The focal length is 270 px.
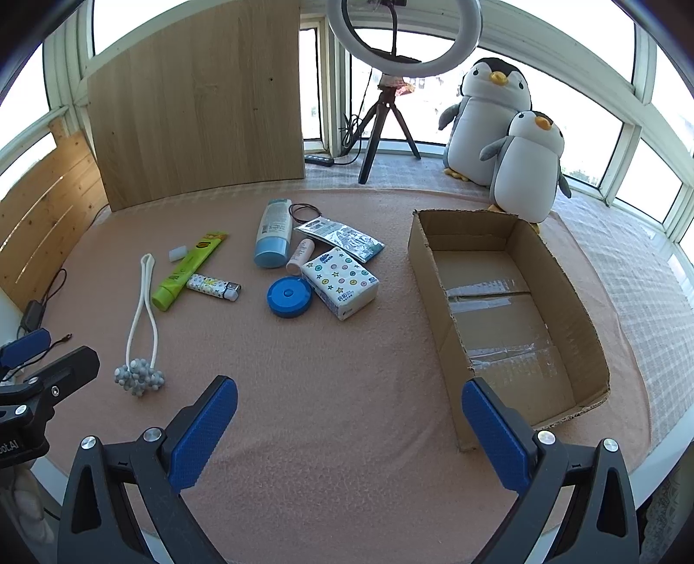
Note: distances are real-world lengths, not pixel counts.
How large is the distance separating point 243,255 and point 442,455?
0.337m

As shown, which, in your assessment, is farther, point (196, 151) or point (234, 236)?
point (196, 151)

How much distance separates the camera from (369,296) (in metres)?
0.284

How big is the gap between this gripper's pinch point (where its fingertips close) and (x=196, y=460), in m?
0.083

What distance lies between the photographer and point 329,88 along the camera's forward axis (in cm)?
40.6

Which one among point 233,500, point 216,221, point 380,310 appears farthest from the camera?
point 216,221

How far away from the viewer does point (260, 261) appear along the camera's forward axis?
0.317m

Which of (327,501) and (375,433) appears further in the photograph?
(375,433)

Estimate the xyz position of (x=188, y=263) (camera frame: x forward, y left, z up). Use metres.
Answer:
(0.324, 0.224, 0.053)

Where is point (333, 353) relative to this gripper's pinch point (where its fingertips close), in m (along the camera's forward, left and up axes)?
(0.131, 0.015, -0.015)

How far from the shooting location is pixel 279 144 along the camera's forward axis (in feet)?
1.397

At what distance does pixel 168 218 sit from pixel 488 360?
575mm

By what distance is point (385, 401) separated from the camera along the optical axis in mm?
230

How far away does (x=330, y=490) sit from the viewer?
0.594ft

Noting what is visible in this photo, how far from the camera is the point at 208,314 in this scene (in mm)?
288

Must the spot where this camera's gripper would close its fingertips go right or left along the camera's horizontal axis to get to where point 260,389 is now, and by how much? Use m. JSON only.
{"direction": "left", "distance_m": 0.085}

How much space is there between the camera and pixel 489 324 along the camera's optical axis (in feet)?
0.892

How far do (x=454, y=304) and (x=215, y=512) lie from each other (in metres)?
0.327

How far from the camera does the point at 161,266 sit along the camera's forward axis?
1.118 ft

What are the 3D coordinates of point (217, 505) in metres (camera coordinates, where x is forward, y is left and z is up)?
(0.164, 0.116, -0.180)

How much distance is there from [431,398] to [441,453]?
0.054 m

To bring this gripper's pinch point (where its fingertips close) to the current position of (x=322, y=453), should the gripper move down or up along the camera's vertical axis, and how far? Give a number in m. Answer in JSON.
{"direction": "down", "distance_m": 0.093}

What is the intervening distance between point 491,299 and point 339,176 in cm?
35.7

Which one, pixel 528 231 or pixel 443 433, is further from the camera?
pixel 528 231

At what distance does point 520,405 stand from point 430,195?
366 mm

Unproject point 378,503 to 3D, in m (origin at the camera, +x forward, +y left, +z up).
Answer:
(0.174, -0.025, -0.167)

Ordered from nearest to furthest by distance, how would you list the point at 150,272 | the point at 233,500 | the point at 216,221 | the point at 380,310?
the point at 233,500 < the point at 380,310 < the point at 150,272 < the point at 216,221
